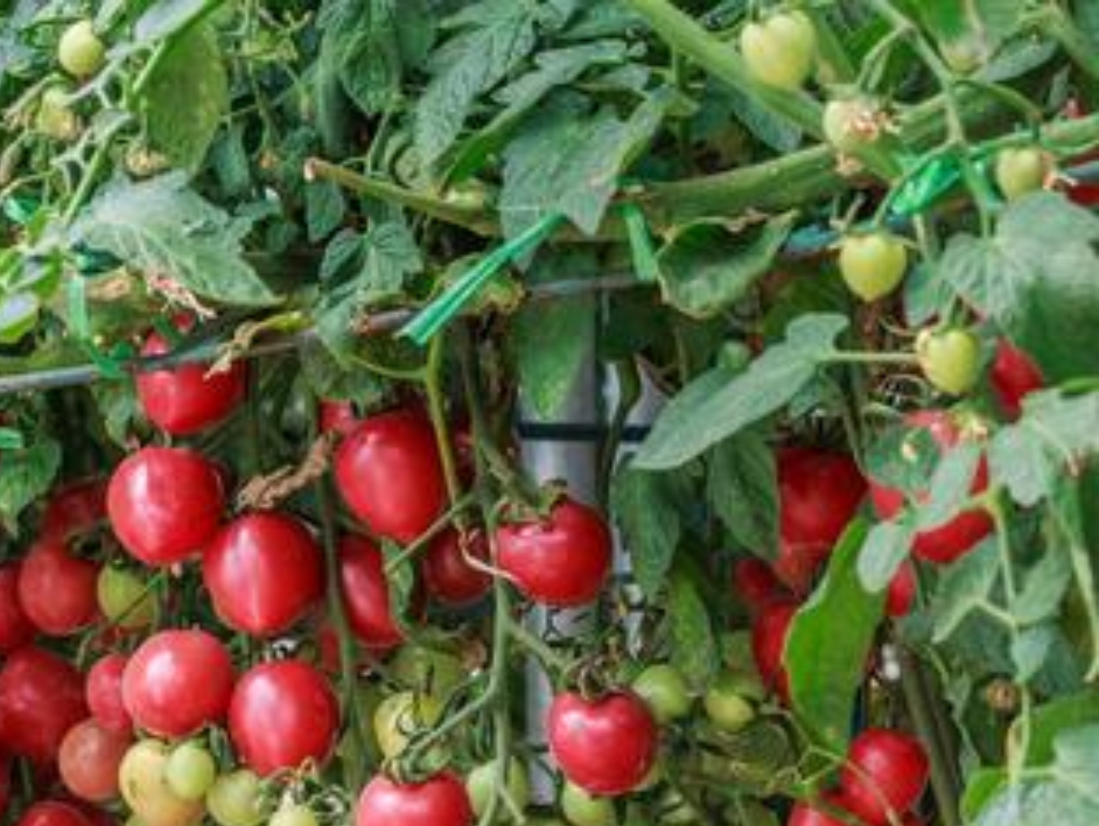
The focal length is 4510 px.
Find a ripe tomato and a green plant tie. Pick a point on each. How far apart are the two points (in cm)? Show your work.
Ripe tomato: pixel (925, 523), depth ≈ 113.0 cm
Green plant tie: pixel (477, 281), depth ≈ 121.1 cm
Gap in the image plane ≈ 12.4 cm
Depth gap = 121.1 − 113.0 = 8.1 cm
Distance = √(gap in the image plane² + depth gap²) = √(12.4² + 8.1²) = 14.8 cm
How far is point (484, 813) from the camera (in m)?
1.279
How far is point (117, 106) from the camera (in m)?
1.229
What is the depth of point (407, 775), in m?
1.295
